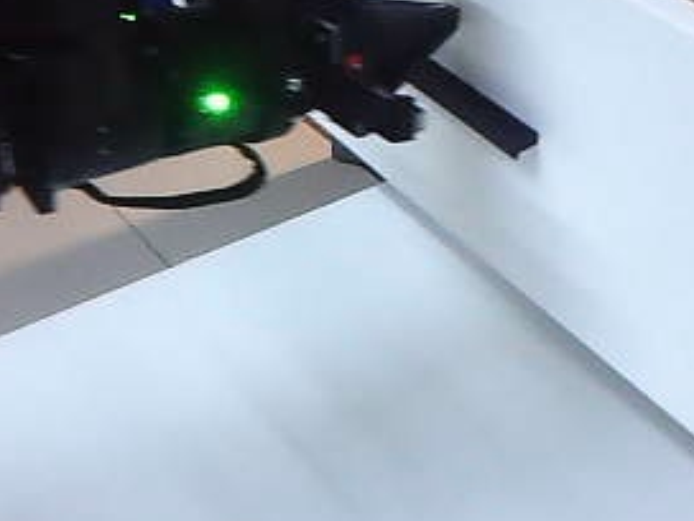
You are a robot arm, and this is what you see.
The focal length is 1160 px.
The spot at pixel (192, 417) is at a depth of 67.5 cm.
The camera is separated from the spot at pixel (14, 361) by 71.2 cm.
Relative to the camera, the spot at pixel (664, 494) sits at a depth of 62.6 cm.
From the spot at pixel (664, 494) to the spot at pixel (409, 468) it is 13.7 cm.
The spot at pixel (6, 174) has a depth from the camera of 42.0 cm.
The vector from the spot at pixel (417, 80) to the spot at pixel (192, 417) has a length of 24.2 cm.
